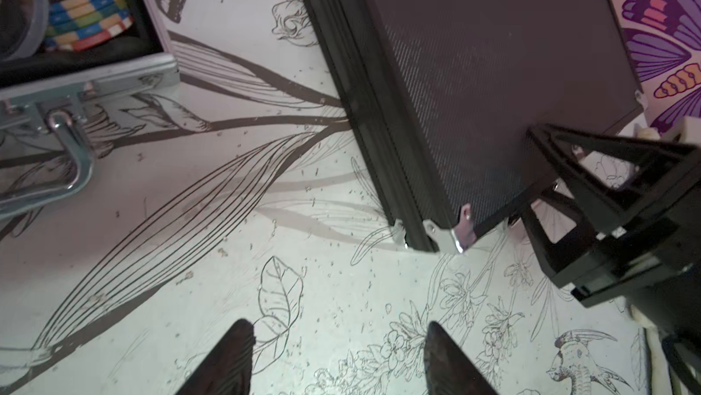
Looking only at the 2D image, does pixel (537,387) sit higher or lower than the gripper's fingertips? lower
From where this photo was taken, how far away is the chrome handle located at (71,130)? 14 centimeters
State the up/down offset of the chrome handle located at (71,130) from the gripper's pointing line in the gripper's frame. 4 centimeters up
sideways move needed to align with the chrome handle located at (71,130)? 12 centimeters left
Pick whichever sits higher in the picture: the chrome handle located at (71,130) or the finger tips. the chrome handle located at (71,130)
